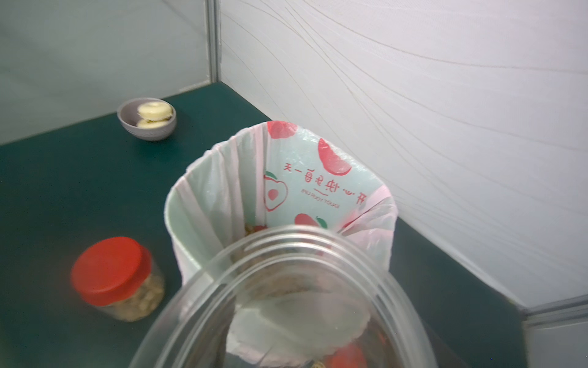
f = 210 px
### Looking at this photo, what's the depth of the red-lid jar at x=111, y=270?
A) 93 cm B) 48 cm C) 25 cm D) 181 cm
C) 25 cm

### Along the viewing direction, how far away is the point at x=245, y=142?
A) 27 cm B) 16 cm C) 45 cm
A) 27 cm

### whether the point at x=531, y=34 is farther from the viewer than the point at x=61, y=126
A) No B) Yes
A) No

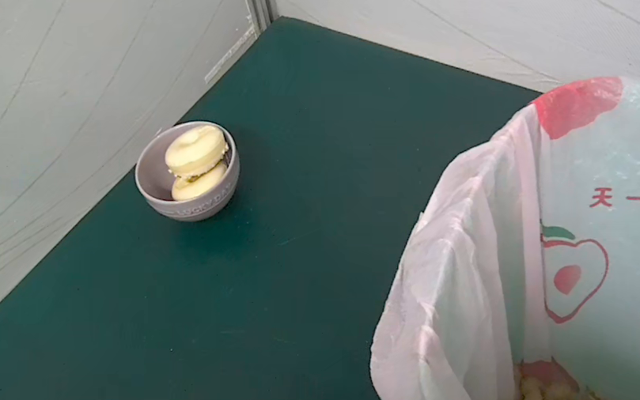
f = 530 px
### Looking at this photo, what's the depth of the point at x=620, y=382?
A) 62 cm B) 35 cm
B) 35 cm

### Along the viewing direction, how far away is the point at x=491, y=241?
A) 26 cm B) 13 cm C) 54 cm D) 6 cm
A) 26 cm

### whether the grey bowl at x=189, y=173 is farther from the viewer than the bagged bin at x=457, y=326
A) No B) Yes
B) Yes

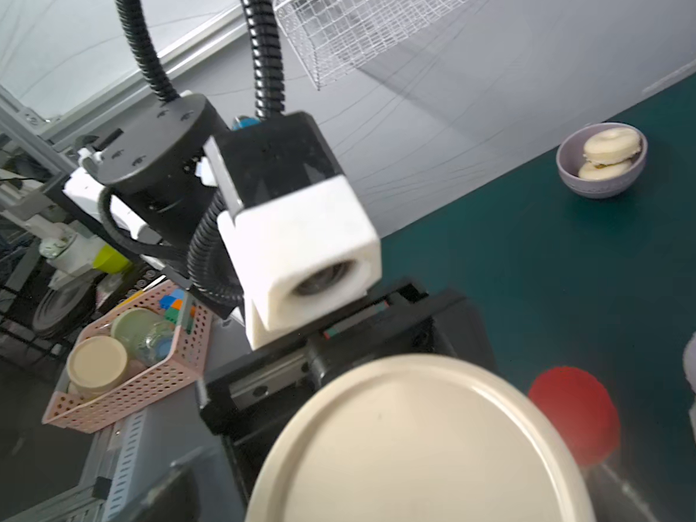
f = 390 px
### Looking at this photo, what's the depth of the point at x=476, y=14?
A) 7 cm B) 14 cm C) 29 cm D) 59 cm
D) 59 cm

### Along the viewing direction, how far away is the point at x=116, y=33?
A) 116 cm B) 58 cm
B) 58 cm

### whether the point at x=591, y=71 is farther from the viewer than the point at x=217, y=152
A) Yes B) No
A) Yes

